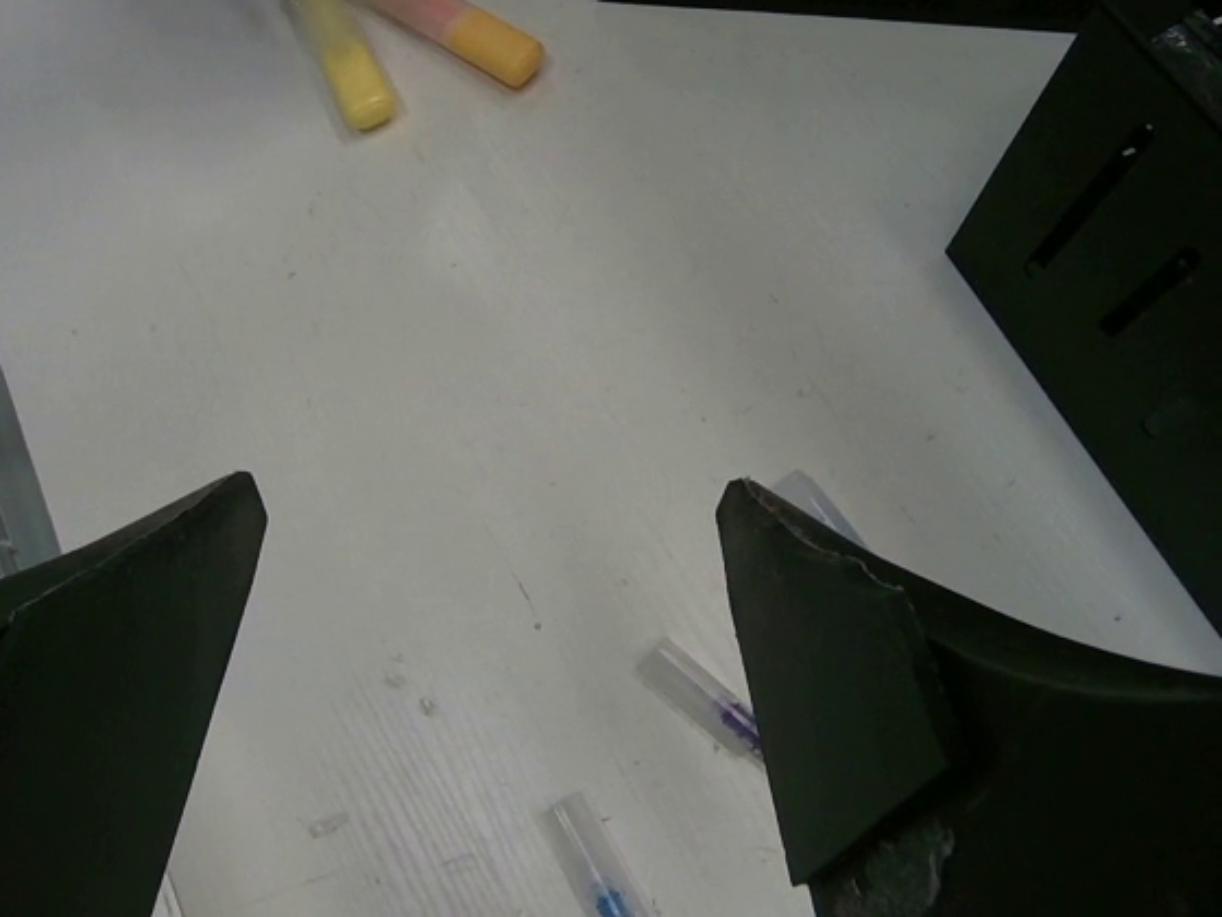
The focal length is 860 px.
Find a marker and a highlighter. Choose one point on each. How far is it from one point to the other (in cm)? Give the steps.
Marker: at (594, 867), depth ≈ 27.8 cm
Highlighter: at (361, 88), depth ≈ 38.1 cm
Difference in the image plane ≈ 30.9 cm
Depth difference = 38.1 - 27.8 = 10.3 cm
Distance = sqrt(difference in the image plane^2 + depth difference^2) = sqrt(30.9^2 + 10.3^2) = 32.6 cm
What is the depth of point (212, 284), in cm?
37.8
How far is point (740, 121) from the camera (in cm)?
36.9
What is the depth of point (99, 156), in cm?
41.3
